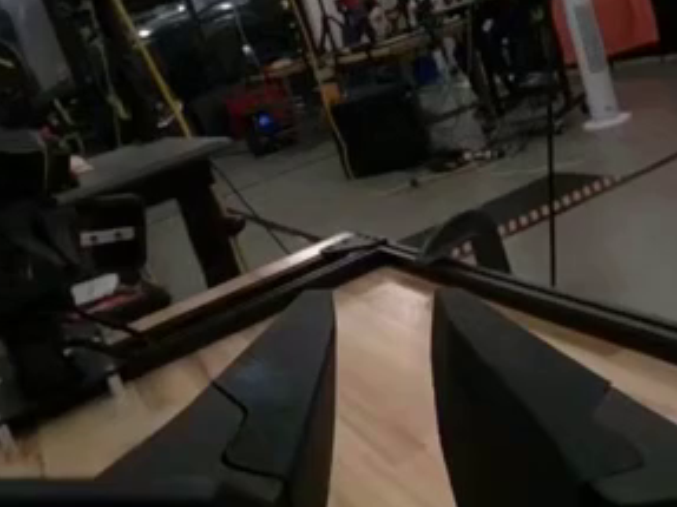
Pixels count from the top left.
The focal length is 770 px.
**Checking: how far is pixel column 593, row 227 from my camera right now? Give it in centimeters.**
Close to 304.3 cm.

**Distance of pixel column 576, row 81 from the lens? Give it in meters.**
Pixel column 576, row 81 sits about 4.974 m away.

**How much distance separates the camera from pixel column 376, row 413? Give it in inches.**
Estimated at 21.8 in.

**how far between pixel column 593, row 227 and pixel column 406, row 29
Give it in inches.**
Somewhere around 112.0 in.

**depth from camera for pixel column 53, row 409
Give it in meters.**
Looks like 0.725 m.

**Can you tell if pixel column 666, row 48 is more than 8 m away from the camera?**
no

